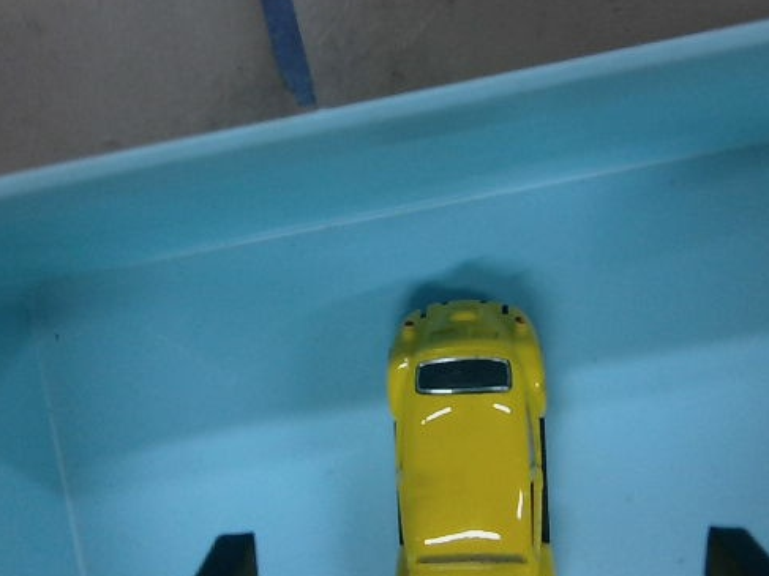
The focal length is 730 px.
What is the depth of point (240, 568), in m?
0.132
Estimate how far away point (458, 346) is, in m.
0.202
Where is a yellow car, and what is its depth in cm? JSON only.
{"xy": [468, 387], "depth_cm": 19.7}
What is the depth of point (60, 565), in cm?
23.2
